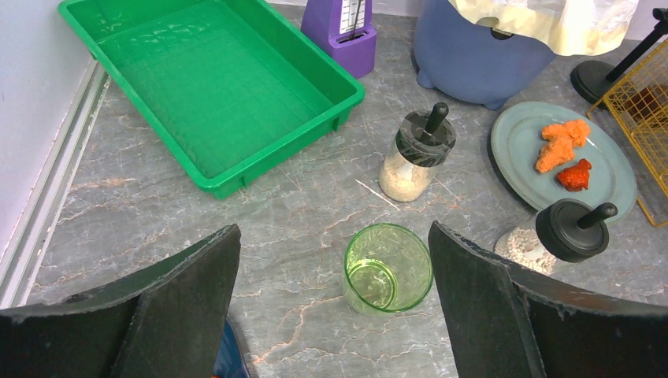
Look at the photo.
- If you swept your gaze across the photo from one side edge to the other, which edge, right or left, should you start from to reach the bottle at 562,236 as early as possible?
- right
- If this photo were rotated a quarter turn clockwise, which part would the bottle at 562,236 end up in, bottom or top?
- bottom
